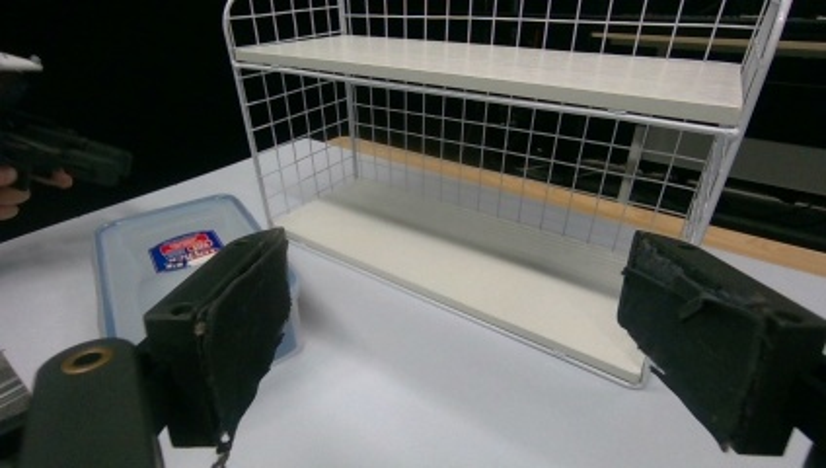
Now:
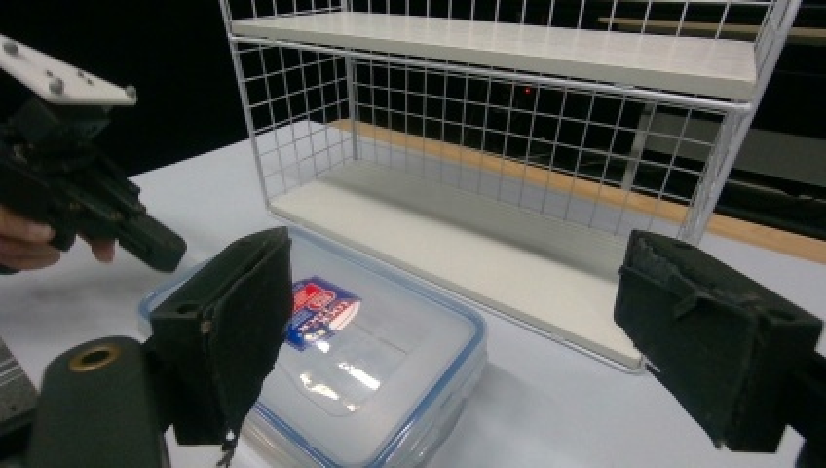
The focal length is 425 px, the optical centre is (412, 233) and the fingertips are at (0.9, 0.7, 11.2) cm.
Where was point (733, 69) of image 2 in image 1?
[721, 94]
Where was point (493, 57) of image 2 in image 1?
[489, 83]
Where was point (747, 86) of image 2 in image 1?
[734, 112]
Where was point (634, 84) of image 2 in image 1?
[626, 110]
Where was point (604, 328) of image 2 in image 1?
[605, 344]
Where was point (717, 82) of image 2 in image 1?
[706, 108]
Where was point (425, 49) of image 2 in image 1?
[424, 76]
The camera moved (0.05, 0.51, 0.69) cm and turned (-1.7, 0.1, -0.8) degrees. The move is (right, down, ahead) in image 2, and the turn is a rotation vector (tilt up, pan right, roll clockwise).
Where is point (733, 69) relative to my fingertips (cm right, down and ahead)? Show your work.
Match in image 1: (721, 94)
Lens distortion: small
Without the rotation = (721, 94) rotated by (1.7, -0.1, 0.8) degrees = (725, 84)
Disparity in y = 84 - 69 = 15 px
Pixels from centre = 84 - 233 = -149 px
Depth = (focal length * move down - pixels from centre * move ahead) / disparity = (425 * 0.51 - (-149) * 0.69) / 15 = (216.75 - (-102.81)) / 15 = 319.56 / 15 = 21.3 cm
Right of the camera ~ 16.3 cm
Down from the camera ~ -8.3 cm
Offset = (right, down, depth) - fingertips = (16.3, -8.3, 21.3) - (0.9, 0.7, 11.2) = (15.4, -9.0, 10.1) cm
Between the fingers? no
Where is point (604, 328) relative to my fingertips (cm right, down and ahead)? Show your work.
Match in image 1: (605, 344)
Lens distortion: small
Without the rotation = (605, 344) rotated by (1.7, -0.1, 0.8) degrees = (601, 333)
Disparity in y = 333 - 328 = 5 px, too small to triangulate
Estimated depth ~ 31.5 cm
Right of the camera ~ 14.4 cm
Down from the camera ~ 7.1 cm
Offset = (right, down, depth) - fingertips = (14.4, 7.1, 31.5) - (0.9, 0.7, 11.2) = (13.5, 6.4, 20.3) cm
Between the fingers? no
